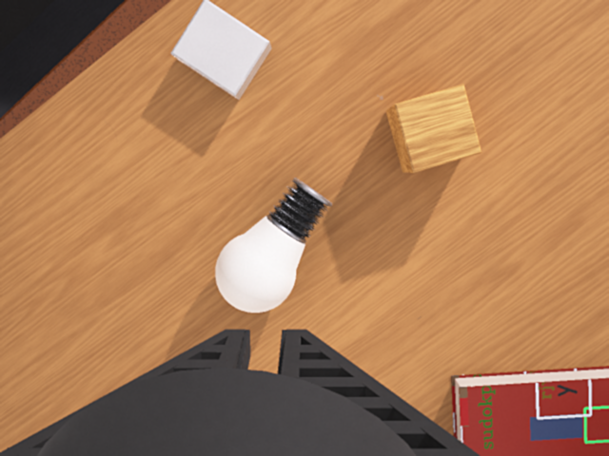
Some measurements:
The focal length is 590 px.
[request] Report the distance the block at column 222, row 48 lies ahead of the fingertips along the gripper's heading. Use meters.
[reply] approximately 0.189 meters
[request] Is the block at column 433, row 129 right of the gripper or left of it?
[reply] right
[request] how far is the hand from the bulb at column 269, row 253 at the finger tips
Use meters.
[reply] approximately 0.155 meters
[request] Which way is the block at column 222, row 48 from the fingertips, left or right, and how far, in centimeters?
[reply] left by 3.5 centimeters
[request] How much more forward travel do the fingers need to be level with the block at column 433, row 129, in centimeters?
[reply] approximately 16.6 centimeters
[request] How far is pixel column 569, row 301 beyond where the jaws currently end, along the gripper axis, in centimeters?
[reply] approximately 18.3 centimeters
